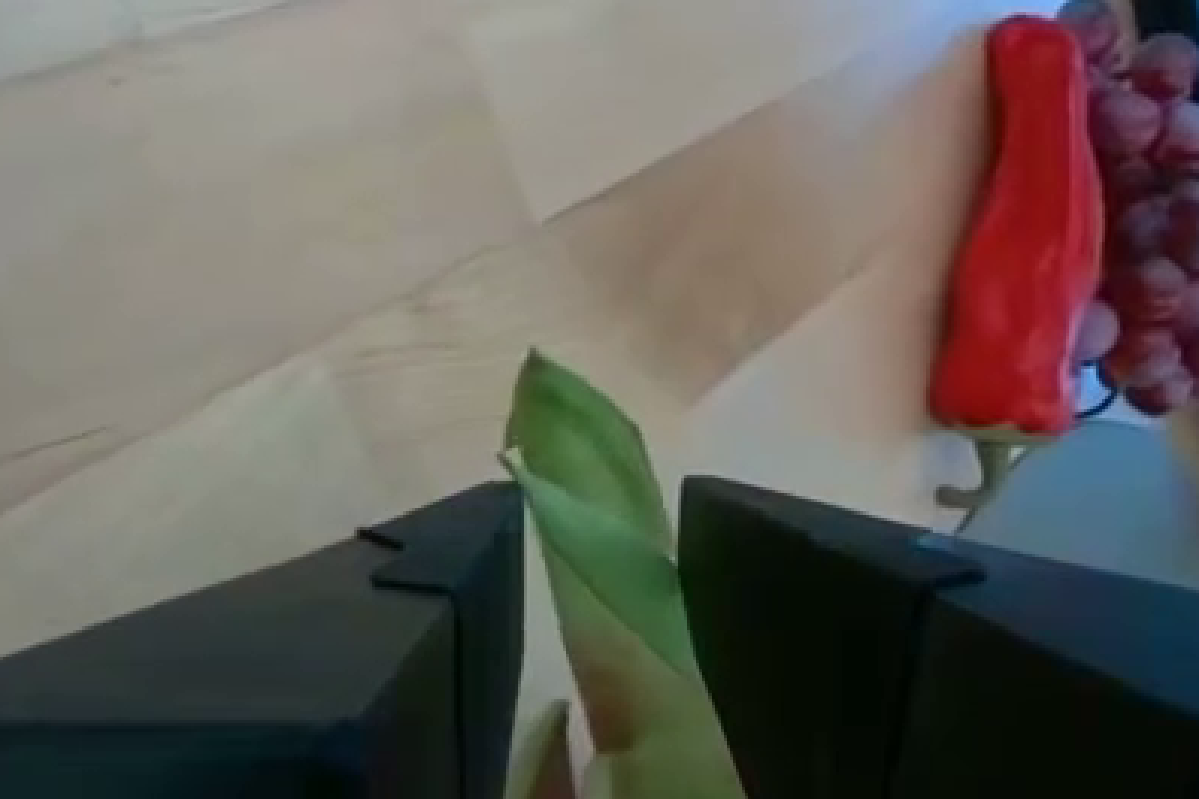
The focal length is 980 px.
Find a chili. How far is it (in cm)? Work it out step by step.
Location: (1015, 231)
Edge pixels: (985, 500), (1065, 26)
Size in the image = √((1065 − 985)² + (500 − 26)²) = 481 px
Actual size ≈ 14.2 cm
Depth = focal length × actual size / size in the image = 980 × 14.2 / 481 = 28.9 cm
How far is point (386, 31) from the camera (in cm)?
15.7
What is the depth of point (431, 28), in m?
0.164
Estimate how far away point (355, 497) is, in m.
0.151
